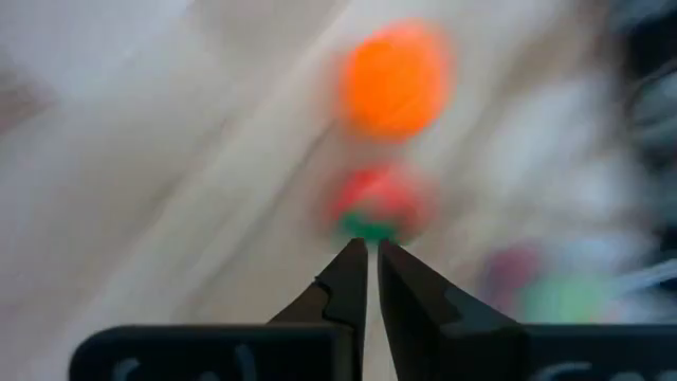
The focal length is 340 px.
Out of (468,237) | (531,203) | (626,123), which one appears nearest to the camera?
(468,237)

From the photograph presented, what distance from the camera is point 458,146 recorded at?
0.737 ft

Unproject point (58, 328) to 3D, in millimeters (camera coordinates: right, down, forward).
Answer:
(-98, 47, 117)

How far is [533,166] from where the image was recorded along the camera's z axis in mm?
283

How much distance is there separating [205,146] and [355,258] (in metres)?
0.083

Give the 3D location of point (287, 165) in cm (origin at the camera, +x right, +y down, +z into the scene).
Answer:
(-2.5, -1.3, 15.8)

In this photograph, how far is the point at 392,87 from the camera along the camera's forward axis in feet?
0.509

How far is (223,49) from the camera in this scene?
0.135 meters

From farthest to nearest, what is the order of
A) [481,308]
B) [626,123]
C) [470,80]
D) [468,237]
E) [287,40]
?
1. [626,123]
2. [468,237]
3. [470,80]
4. [287,40]
5. [481,308]

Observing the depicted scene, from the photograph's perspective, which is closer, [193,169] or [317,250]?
[193,169]

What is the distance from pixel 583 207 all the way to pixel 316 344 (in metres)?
0.404

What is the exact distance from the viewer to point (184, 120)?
0.130m

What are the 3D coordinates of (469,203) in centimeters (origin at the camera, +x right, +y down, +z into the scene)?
(9.0, 0.7, 24.0)

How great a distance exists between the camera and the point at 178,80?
12.7 cm

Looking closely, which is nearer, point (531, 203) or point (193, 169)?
point (193, 169)

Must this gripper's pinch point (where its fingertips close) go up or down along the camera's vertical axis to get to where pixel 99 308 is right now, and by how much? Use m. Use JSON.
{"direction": "down", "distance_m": 0.023}

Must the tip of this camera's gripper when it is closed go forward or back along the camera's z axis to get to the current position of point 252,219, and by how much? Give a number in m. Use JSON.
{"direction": "forward", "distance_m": 0.042}

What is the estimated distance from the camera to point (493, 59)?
23.3cm

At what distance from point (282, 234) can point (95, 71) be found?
0.094m

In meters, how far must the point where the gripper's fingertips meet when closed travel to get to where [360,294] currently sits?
0.041

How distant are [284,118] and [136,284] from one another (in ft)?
0.293

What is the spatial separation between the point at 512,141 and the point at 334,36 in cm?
16.9

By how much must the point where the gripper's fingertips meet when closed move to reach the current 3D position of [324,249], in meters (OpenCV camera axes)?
(-0.019, 0.009, 0.066)

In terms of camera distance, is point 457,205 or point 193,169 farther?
point 457,205

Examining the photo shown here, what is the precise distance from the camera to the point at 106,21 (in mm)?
113

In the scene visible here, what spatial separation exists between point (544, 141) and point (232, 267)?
0.270 m

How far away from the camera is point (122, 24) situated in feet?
0.379
